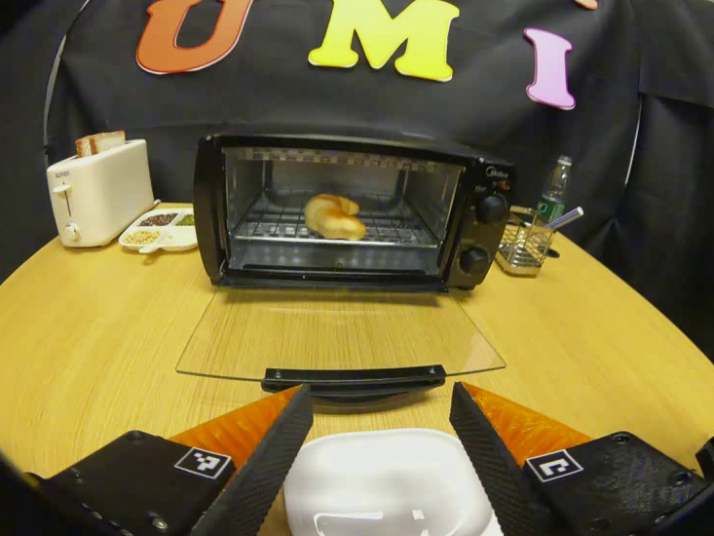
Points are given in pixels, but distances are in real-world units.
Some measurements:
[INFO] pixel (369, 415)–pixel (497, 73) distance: 81.4 centimetres
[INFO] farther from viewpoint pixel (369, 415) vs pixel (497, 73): pixel (497, 73)
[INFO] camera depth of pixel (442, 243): 33.8 centimetres
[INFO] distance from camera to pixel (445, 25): 49.4 centimetres
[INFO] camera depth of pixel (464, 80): 57.1 centimetres
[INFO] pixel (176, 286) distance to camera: 33.8 centimetres
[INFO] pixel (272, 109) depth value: 57.0 centimetres
